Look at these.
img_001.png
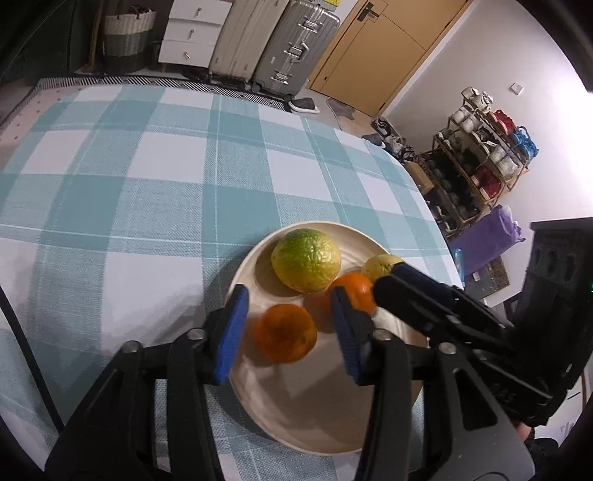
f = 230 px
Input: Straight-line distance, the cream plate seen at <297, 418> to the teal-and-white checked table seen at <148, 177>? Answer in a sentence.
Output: I get 0.258 m.
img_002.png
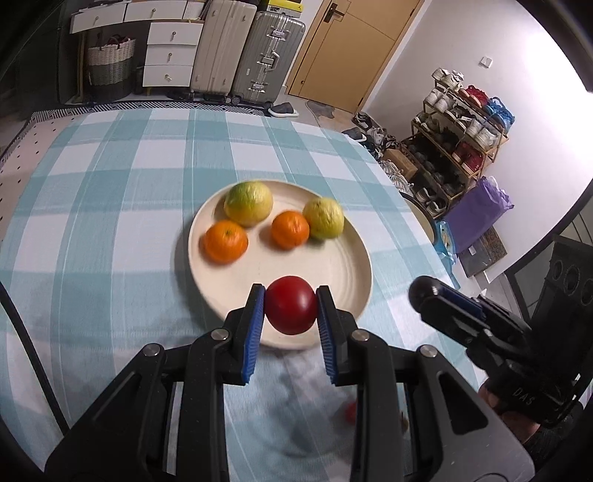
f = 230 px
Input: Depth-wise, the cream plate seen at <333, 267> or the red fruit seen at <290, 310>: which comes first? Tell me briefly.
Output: The red fruit, it seems.
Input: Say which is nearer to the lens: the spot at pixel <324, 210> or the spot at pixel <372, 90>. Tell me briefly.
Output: Going with the spot at pixel <324, 210>.
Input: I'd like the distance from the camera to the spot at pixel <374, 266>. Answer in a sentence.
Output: I'd say 0.333 m.
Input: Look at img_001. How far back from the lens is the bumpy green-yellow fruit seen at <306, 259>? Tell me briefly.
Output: Looks like 0.165 m.
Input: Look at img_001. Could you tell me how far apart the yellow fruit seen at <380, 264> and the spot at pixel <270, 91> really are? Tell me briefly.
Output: Roughly 1.774 m in a straight line.
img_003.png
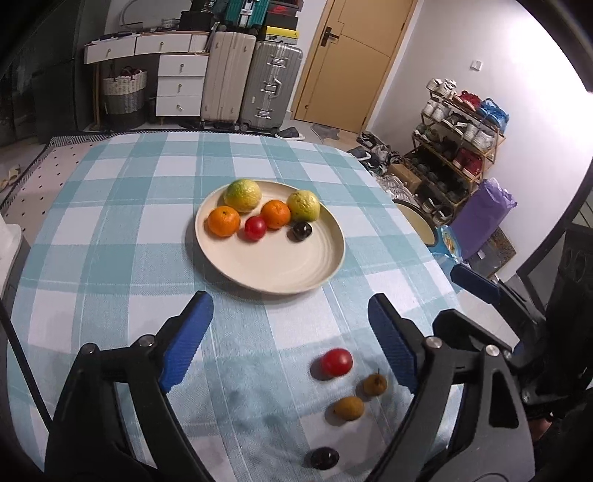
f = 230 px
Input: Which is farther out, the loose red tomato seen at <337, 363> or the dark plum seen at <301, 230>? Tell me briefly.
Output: Farther: the dark plum
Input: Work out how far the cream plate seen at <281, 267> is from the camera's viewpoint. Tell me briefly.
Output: Estimated at 0.315 m.
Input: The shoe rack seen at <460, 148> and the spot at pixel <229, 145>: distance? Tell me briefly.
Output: Best guess: 1.753 m.
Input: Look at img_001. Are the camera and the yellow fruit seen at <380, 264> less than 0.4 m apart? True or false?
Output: true
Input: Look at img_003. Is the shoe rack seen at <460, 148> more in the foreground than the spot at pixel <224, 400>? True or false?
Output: false
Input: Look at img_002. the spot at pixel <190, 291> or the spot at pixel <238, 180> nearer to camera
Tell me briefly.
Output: Going with the spot at pixel <190, 291>.
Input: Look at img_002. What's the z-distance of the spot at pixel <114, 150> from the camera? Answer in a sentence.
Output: That's 0.277 m.
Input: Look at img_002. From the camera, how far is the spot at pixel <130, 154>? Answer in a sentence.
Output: It's about 0.287 m away.
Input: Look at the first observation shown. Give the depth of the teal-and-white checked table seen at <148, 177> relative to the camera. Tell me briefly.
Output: Roughly 0.196 m from the viewpoint.
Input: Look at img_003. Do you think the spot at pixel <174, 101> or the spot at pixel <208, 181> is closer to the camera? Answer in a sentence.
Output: It looks like the spot at pixel <208, 181> is nearer.
